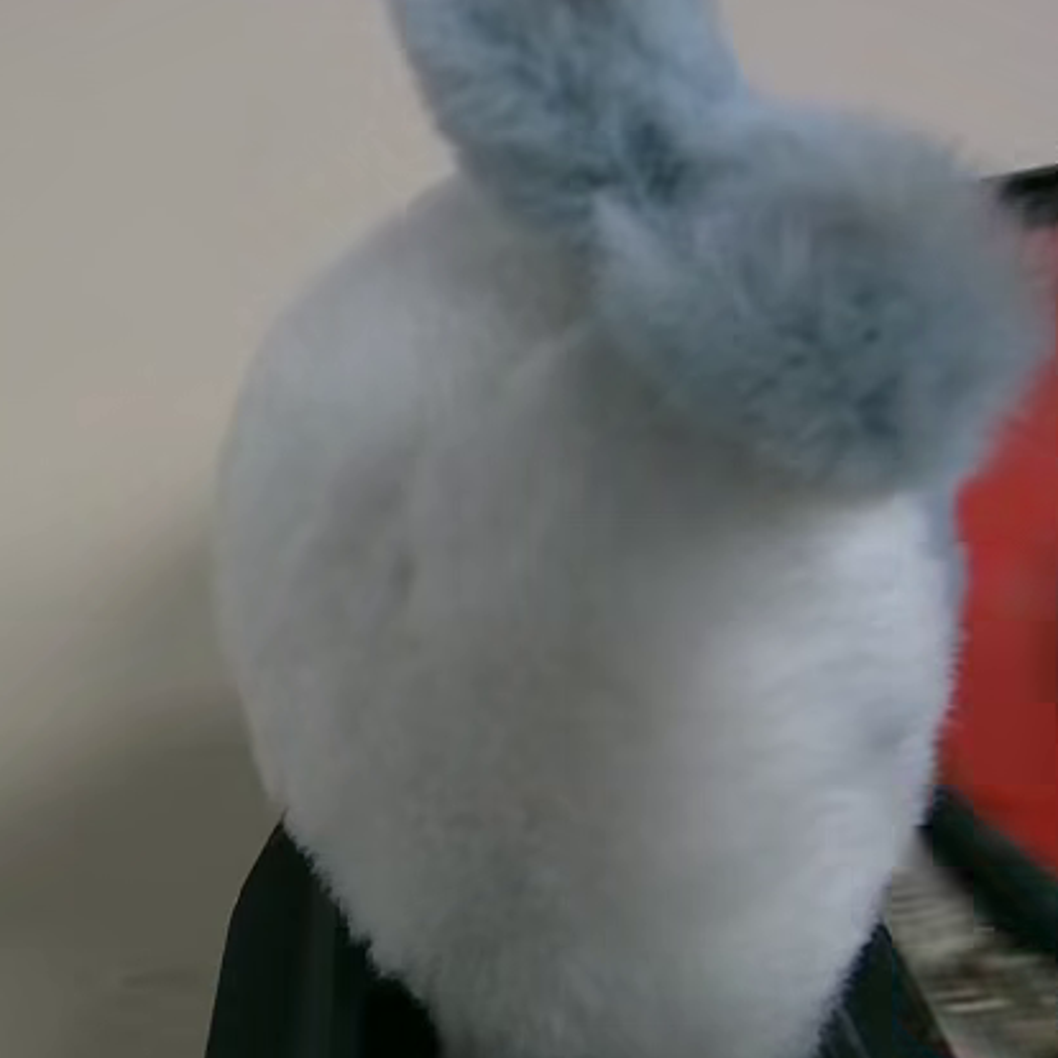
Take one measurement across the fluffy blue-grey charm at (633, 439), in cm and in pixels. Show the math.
Real size ≈ 5.9 cm
Edge pixels: (444, 1035), (747, 82)
Size in pixels = √((747 - 444)² + (1035 - 82)²) = 1000 px
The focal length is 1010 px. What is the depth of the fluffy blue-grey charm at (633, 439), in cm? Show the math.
Distance from the camera = focal length × real size / size in pixels = 1010 × 5.9 / 1000 = 6.0 cm
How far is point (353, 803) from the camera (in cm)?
6.6
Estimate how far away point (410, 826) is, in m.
0.06
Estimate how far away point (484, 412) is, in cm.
6.1
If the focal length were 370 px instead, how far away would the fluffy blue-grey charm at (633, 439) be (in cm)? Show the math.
Distance from the camera = focal length × real size / size in pixels = 370 × 5.9 / 1000 = 2.2 cm
